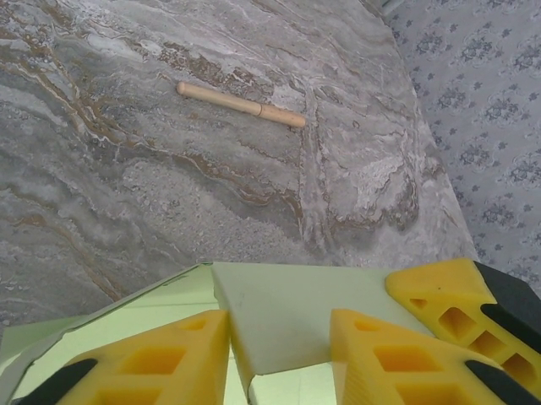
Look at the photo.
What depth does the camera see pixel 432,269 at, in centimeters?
14.6 centimeters or so.
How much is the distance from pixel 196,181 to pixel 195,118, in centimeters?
Close to 5.7 centimeters.
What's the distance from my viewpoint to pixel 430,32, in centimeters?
Estimated at 62.7 centimeters.
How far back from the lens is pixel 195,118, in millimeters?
279 millimeters or so.
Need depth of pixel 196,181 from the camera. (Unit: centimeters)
Roughly 26.3 centimeters from the viewpoint.
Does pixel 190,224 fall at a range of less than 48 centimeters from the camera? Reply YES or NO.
YES.
